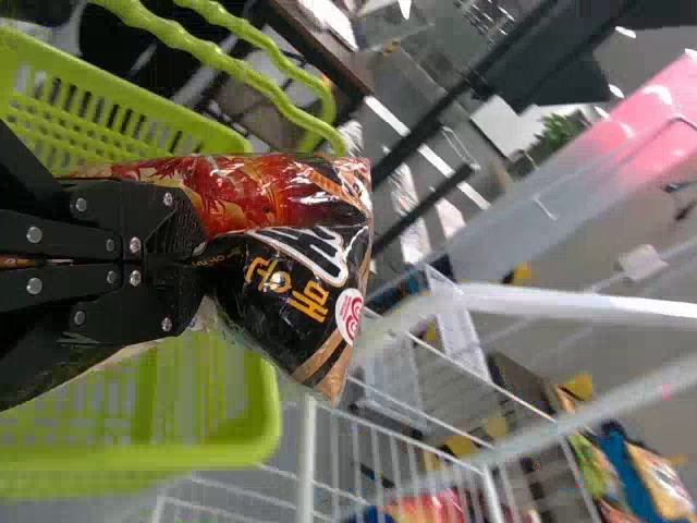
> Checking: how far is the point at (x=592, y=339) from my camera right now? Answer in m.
1.506
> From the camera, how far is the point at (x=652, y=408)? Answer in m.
1.540
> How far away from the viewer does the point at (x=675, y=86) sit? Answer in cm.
186.8
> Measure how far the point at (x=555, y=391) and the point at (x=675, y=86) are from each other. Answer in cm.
154.5
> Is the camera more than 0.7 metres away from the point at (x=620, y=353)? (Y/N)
Y
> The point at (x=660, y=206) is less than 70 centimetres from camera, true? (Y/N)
N
